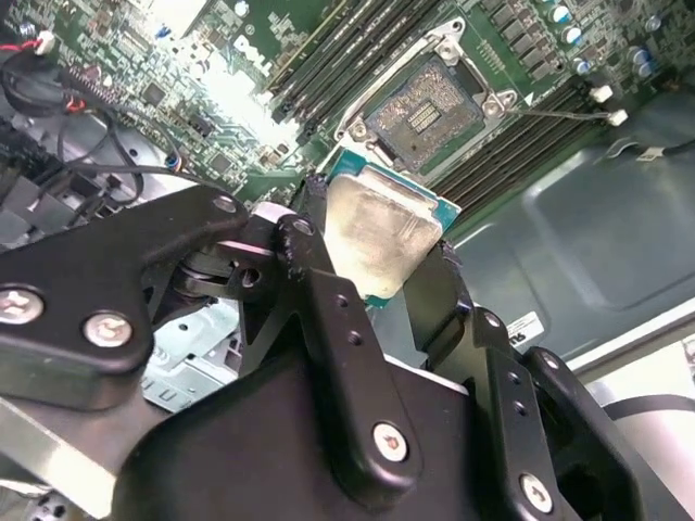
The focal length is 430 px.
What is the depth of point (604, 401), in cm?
33.9
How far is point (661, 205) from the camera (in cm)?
22.4
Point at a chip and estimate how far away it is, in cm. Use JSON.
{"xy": [432, 109], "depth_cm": 27.3}
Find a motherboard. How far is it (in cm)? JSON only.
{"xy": [430, 87], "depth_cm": 26.4}
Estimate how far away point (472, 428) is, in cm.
8.3
